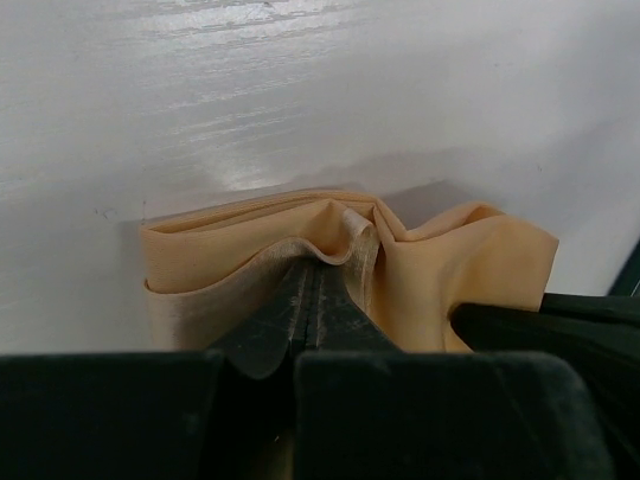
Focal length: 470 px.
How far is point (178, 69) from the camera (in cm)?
11.5
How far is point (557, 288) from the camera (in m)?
0.245
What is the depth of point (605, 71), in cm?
20.4
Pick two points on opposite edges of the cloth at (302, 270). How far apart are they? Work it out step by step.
Real size ≈ 12.3 cm
Edges: (148, 269), (548, 273)
Size in pixels = √((548 - 148)² + (273 - 269)²) = 400 px
